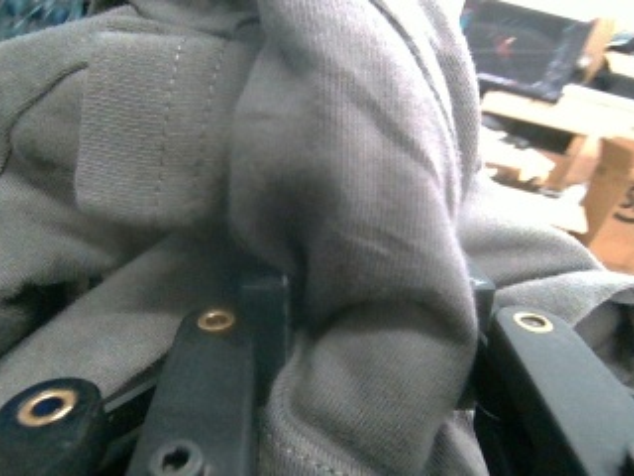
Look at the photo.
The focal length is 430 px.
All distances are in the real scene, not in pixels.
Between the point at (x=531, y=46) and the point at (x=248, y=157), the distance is 191.3 centimeters.
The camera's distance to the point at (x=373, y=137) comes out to 7.2 centimeters.
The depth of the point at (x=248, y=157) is 7.7 centimeters.
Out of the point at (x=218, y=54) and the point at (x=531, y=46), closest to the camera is the point at (x=218, y=54).
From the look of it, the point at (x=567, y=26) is 161.8 centimeters from the camera.
